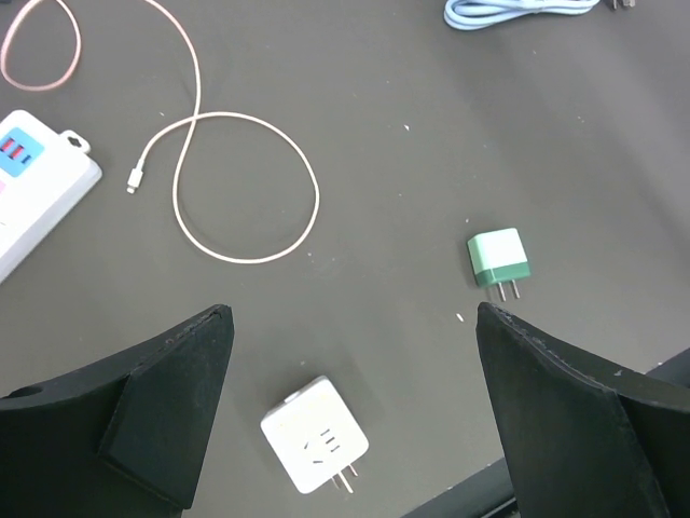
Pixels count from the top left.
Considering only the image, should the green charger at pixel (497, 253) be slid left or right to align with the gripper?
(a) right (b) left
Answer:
(b) left
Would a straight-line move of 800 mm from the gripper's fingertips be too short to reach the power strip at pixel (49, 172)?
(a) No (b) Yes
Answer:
(a) No
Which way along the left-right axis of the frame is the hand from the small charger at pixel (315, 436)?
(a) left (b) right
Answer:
(b) right
